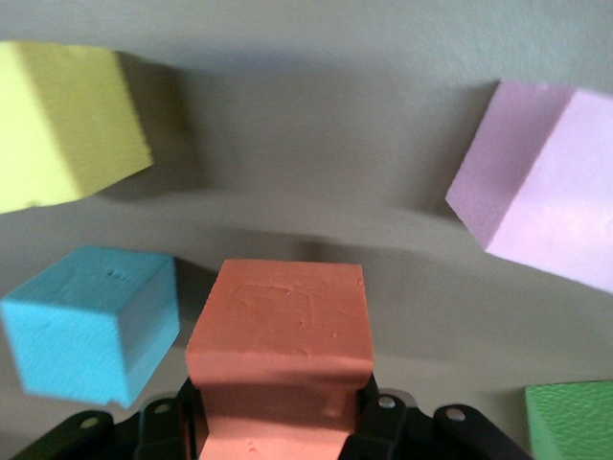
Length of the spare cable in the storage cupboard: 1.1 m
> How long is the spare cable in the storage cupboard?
The spare cable is 1.1 m long.
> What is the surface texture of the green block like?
The green block has a rough, bumpy texture.
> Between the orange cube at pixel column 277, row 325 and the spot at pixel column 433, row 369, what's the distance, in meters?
0.146 m
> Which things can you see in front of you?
I can see five coloured foam-like blocks on a grey surface, along with the black jaws of my gripper.
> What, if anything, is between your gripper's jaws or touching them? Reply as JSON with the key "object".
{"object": "reddish-orange block"}
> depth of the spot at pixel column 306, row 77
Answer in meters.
0.172 m
